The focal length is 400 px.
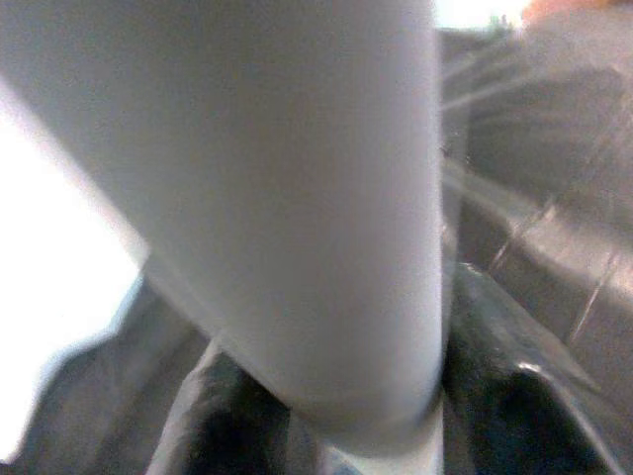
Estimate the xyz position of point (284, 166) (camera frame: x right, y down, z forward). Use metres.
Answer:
(-0.004, -0.009, 0.053)

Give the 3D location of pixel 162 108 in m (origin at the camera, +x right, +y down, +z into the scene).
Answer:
(-0.019, -0.015, 0.048)

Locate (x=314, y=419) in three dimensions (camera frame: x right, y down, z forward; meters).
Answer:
(-0.001, 0.032, 0.068)

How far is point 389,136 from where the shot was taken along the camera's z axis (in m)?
0.06

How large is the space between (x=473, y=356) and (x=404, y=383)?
0.01 meters

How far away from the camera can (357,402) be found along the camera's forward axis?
2.52 inches

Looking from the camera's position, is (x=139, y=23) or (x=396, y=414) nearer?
(x=139, y=23)

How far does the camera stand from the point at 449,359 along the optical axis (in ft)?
0.22

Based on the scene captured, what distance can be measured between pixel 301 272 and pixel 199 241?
0.052 feet

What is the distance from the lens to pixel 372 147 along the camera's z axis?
0.06 m

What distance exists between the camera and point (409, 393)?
0.07 metres

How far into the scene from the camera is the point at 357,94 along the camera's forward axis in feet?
0.17

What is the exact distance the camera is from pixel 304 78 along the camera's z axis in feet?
0.16

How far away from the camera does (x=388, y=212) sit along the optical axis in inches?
2.36

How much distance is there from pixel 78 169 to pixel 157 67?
0.85 inches

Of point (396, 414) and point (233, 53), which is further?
point (396, 414)

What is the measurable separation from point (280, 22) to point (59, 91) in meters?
0.03

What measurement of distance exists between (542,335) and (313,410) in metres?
0.04

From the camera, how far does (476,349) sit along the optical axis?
0.06 meters
